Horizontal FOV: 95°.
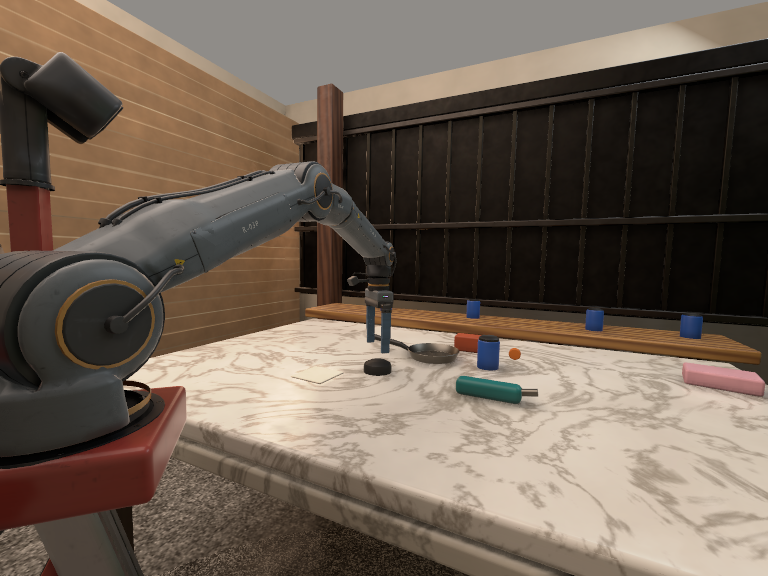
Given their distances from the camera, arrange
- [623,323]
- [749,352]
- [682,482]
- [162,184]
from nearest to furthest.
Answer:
1. [682,482]
2. [749,352]
3. [162,184]
4. [623,323]

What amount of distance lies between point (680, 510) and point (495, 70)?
273.3 centimetres

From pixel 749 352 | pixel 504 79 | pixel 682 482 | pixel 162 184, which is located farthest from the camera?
pixel 504 79

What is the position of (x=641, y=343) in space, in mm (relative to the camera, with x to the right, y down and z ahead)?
(1019, 220, 1387)

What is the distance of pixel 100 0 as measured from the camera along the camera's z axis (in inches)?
75.74

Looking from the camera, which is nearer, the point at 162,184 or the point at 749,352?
the point at 749,352

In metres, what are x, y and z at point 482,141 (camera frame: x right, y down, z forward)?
(0.563, -0.837, 2.003)

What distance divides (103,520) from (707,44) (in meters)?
3.186

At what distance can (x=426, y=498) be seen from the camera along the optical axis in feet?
1.698

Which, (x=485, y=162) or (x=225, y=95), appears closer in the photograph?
(x=485, y=162)

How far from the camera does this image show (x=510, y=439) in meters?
0.680

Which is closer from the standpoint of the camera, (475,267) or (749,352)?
(749,352)

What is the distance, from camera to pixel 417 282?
2226 mm

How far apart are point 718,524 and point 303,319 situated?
3128 millimetres

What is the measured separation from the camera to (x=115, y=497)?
0.285m

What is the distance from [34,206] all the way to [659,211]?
218.8cm

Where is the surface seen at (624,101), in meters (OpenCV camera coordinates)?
(1.182, -0.917, 1.722)

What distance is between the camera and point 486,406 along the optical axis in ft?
2.729

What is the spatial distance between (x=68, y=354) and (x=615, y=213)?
82.80 inches

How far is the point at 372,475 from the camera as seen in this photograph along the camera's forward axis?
56.2cm

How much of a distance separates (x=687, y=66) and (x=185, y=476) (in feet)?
10.045

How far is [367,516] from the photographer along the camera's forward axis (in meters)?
0.551

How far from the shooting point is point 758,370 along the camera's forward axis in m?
1.990
